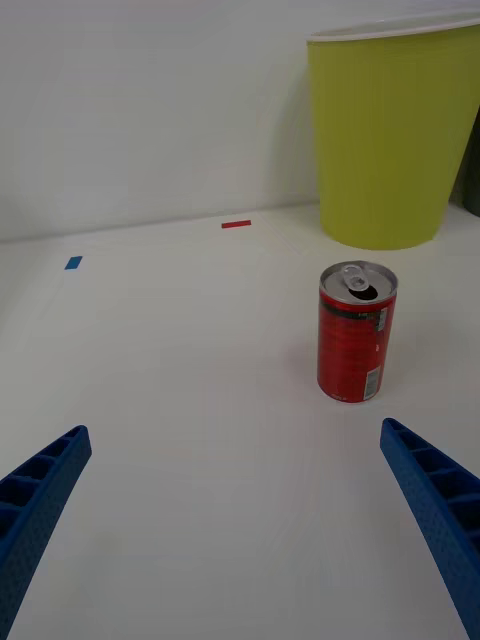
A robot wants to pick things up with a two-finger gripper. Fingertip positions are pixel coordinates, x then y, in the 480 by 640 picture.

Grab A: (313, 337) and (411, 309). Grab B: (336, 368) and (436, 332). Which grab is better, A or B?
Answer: A

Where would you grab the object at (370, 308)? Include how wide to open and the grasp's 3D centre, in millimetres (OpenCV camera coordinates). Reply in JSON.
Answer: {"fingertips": [[304, 309], [409, 317]], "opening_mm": 74, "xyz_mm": [85, -6, 286]}

